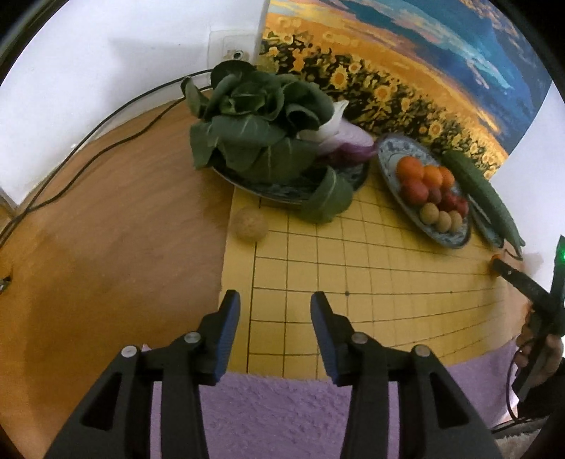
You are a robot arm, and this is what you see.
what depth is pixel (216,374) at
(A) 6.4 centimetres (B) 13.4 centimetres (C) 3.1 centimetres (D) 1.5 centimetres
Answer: A
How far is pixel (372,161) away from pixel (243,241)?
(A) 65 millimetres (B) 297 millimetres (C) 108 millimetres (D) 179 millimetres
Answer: D
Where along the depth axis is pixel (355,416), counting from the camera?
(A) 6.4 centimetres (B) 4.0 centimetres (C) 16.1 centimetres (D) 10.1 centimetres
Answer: B
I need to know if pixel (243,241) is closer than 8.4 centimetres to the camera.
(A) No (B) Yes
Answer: A
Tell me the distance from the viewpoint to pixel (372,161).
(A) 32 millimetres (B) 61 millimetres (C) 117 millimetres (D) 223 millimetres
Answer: D
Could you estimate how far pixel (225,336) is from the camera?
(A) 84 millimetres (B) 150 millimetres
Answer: A
